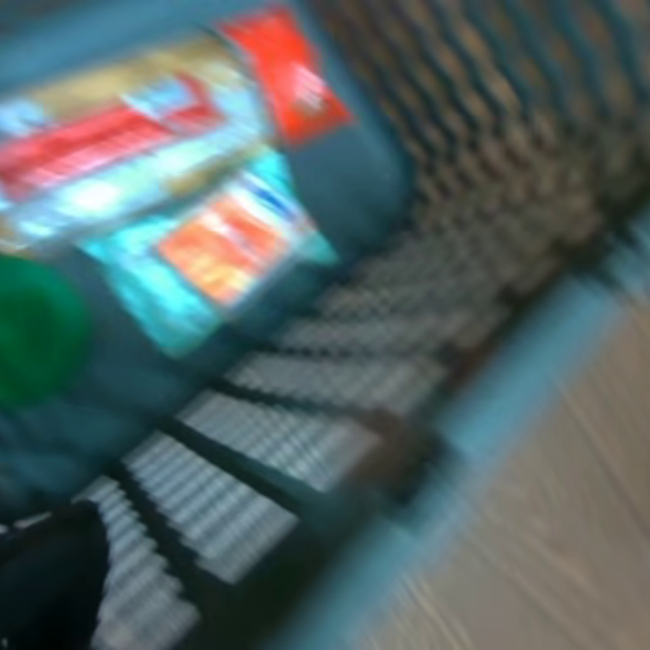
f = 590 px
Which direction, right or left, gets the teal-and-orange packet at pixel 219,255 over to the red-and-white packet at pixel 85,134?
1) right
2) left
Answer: 2
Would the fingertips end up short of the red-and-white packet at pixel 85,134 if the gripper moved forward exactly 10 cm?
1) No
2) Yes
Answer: 2
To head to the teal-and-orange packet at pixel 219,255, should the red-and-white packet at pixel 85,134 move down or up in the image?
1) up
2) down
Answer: 2
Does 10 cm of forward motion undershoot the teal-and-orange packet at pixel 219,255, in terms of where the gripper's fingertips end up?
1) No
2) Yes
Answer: 2
